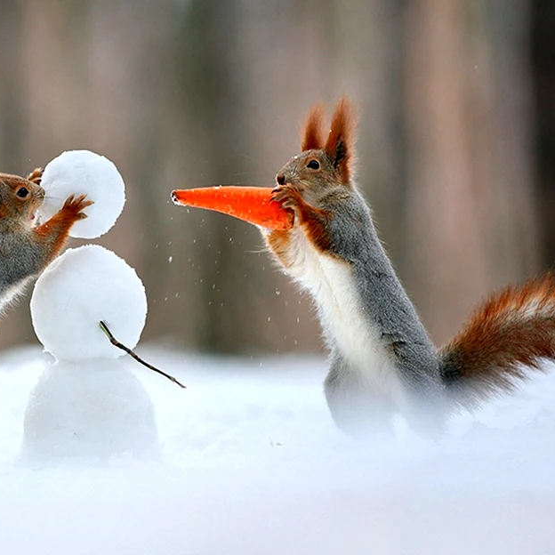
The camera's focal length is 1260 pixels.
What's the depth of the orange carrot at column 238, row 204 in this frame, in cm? 93.5cm
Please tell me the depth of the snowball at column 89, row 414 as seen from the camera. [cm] 84.9cm
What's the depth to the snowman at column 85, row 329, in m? 0.878m
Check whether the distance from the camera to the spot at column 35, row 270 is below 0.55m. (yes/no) no
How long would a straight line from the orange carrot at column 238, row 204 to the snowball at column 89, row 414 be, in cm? 20.1cm
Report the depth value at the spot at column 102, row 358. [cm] 89.2cm
